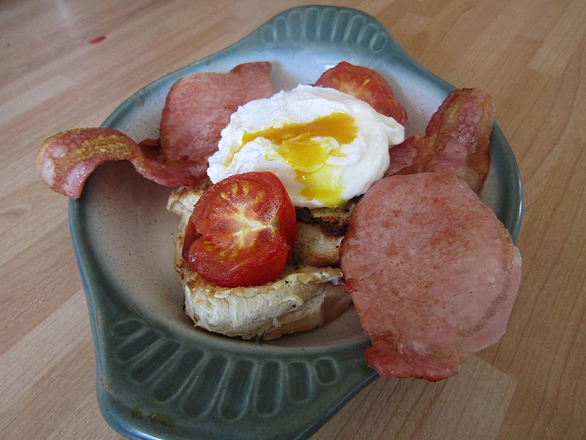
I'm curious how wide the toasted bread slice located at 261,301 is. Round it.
3in
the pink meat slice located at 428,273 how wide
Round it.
3in
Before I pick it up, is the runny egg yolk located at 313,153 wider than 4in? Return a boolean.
false
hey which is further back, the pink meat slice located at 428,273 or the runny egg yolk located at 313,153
the runny egg yolk
